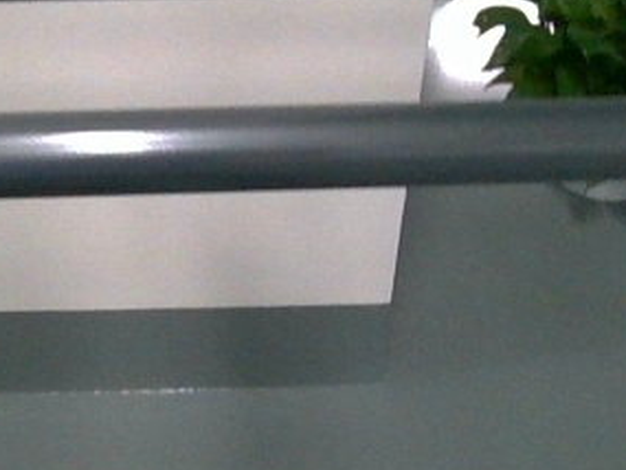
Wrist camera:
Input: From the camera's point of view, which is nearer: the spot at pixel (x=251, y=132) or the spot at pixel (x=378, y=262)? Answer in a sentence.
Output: I'd say the spot at pixel (x=251, y=132).
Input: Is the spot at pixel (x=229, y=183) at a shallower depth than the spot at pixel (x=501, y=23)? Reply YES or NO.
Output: YES
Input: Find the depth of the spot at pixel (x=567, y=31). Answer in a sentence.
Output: It's 114.2 centimeters away.
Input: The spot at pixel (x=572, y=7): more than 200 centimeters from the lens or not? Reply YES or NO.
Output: NO
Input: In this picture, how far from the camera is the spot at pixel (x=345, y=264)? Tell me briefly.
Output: Around 86.3 centimeters.
